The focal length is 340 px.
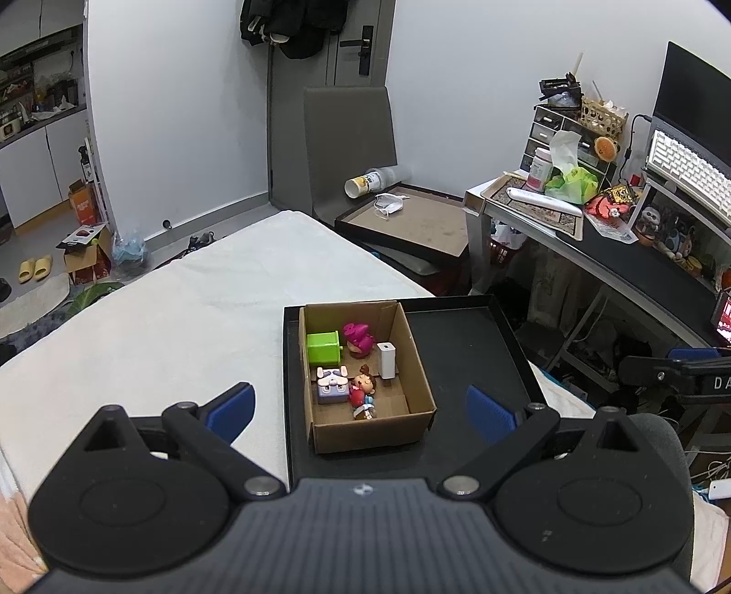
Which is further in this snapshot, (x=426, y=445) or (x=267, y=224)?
(x=267, y=224)

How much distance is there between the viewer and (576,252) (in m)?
0.47

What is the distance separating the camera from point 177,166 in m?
1.33

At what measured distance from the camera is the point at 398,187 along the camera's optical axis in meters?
1.11

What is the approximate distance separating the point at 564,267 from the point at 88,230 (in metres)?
1.88

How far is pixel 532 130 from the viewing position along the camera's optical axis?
65.5cm

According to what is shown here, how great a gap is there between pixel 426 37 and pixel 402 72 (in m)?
0.16

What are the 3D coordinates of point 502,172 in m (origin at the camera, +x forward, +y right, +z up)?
(0.908, 0.429, 0.398)

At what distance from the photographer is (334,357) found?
1.611ft

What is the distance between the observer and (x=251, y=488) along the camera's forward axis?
57 millimetres

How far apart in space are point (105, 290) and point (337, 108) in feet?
3.95

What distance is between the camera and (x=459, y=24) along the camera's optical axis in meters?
0.72

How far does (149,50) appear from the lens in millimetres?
886

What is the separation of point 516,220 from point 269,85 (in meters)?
1.48

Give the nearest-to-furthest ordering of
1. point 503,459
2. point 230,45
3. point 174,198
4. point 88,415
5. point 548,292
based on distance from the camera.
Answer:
point 503,459
point 88,415
point 548,292
point 230,45
point 174,198

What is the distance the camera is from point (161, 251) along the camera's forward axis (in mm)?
1433

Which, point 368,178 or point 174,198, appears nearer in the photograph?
point 368,178

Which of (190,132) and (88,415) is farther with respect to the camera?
(190,132)

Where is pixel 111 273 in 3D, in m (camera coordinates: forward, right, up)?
(1.264, -1.151, 0.145)

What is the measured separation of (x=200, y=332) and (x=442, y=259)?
53.7 cm

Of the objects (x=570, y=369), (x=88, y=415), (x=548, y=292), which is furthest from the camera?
(x=570, y=369)

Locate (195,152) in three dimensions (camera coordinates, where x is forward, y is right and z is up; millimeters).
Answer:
(1357, -779, 722)

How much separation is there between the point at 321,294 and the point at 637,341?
2.958 ft
